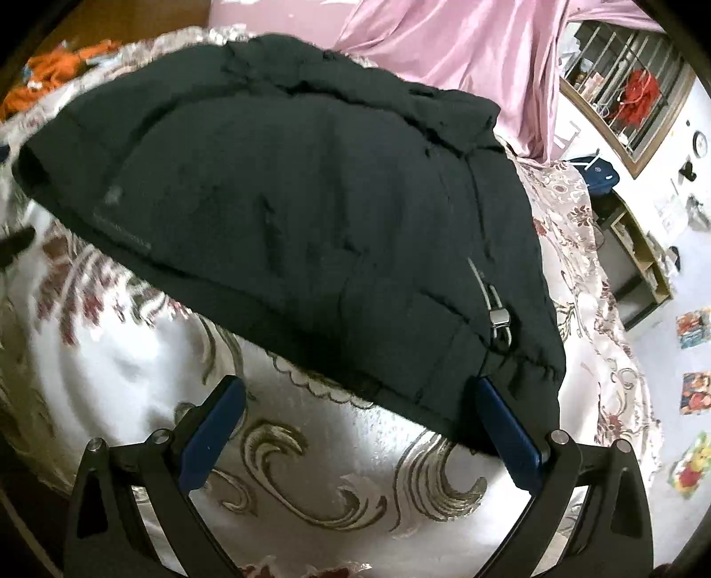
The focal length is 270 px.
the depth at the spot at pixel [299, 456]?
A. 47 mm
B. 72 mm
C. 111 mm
C
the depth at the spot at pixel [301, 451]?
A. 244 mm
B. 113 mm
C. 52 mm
B
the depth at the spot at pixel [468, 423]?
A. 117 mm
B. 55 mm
A
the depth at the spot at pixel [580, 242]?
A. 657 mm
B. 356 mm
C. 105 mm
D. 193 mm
A
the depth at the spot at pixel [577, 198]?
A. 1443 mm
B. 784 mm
B
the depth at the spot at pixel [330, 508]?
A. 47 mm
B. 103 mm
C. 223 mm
B
